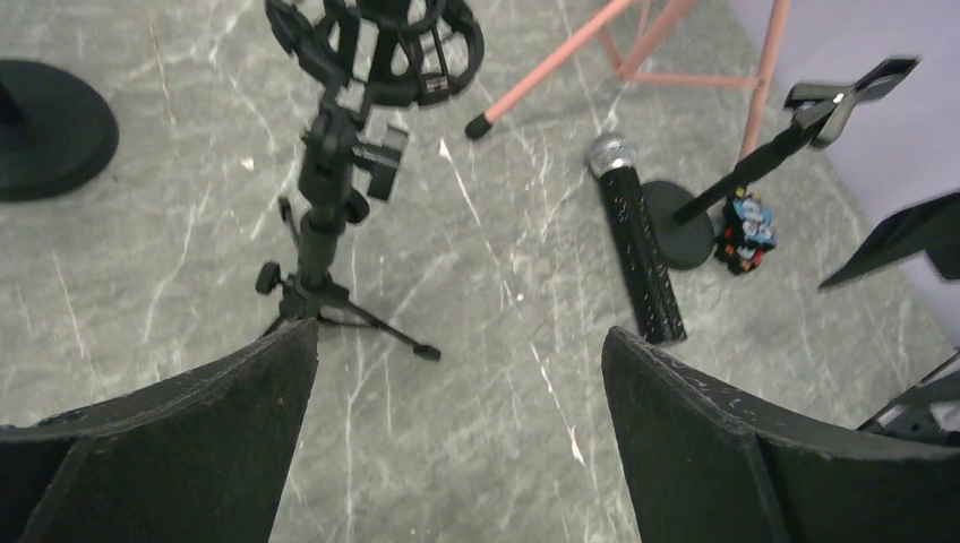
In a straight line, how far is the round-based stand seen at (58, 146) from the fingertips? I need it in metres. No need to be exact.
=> Around 0.37 m
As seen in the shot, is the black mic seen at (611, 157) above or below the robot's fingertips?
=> Above
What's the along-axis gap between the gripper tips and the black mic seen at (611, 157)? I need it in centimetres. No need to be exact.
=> Around 33 cm
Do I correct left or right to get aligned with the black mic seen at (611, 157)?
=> Right
